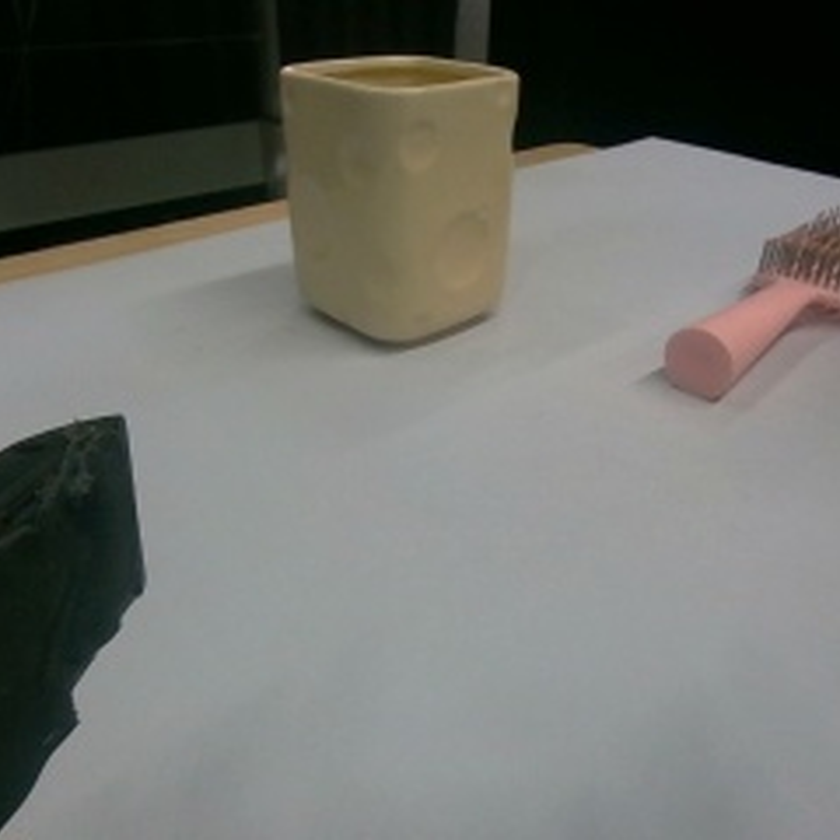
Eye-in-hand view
Vertical direction of the pink handle from the cream square cup in the frame: down
Moving the pink handle over to the cream square cup requires a horizontal shift in the frame to the left.
